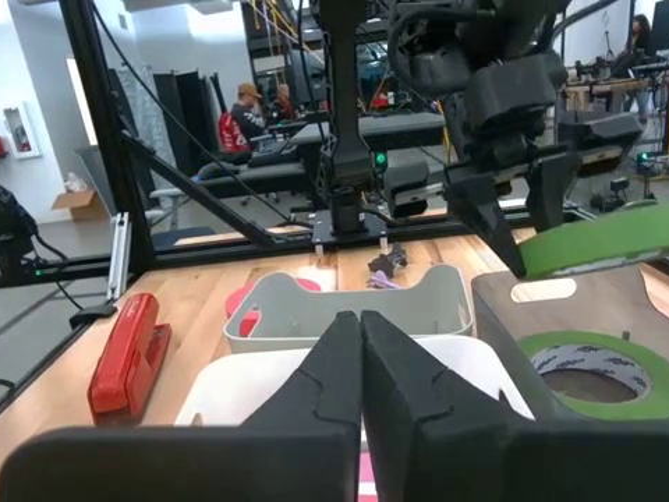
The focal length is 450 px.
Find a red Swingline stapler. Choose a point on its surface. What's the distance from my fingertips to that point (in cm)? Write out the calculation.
Where the fingertips would meet: at (362, 330), depth ~ 10.9 cm
Red Swingline stapler: at (130, 361), depth ~ 41.1 cm
Forward = object depth - fingertip depth = 41.1 - 10.9 = 30.2 cm
Right of the fingertips ~ -18.2 cm
Down from the fingertips ~ 8.0 cm
Distance = sqrt(forward**2 + right**2 + down**2) = sqrt(30.2**2 + (-18.2)**2 + 8.0**2) = 36.2 cm
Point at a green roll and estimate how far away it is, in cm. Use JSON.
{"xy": [644, 234], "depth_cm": 25.8}
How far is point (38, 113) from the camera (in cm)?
447.2
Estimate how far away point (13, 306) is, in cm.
318.1
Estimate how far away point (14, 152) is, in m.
4.546
